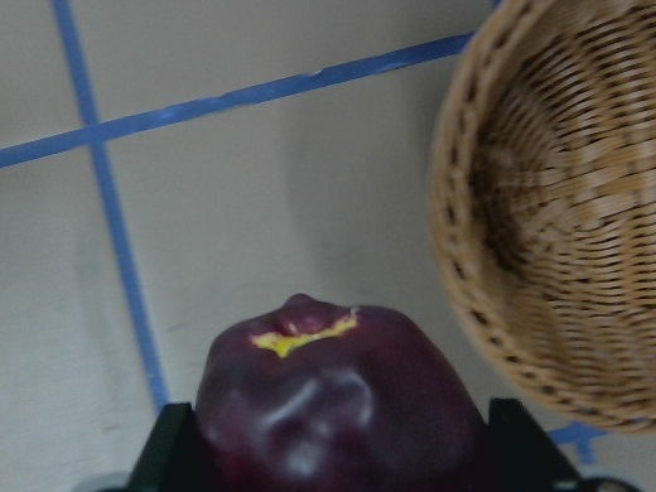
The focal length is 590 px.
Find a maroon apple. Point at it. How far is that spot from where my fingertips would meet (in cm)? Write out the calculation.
Where the fingertips would meet: at (339, 425), depth ≈ 16.0 cm
Maroon apple: at (333, 413), depth ≈ 13.2 cm
Forward = object depth - fingertip depth = 13.2 - 16.0 = -2.8 cm
Right of the fingertips ≈ -0.3 cm
Down from the fingertips ≈ -1.3 cm
Distance = √(forward² + right² + down²) = √((-2.8)² + (-0.3)² + (-1.3)²) = 3.1 cm
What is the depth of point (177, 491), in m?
0.126
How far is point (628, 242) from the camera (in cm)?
32.0
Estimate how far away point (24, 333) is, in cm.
33.4
